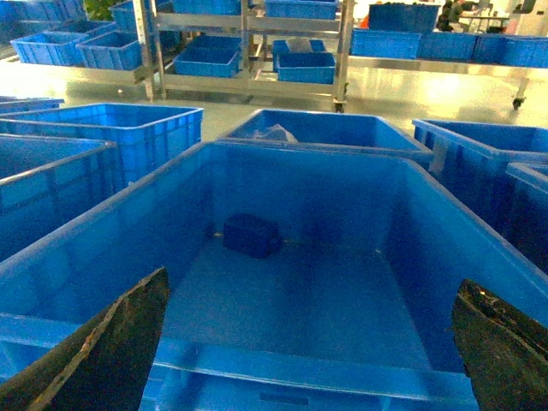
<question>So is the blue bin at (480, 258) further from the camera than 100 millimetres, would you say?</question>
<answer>yes</answer>
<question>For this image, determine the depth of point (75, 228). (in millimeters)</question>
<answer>243</answer>
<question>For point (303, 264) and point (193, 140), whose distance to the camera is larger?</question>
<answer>point (193, 140)</answer>
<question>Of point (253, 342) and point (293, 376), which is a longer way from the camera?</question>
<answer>point (253, 342)</answer>
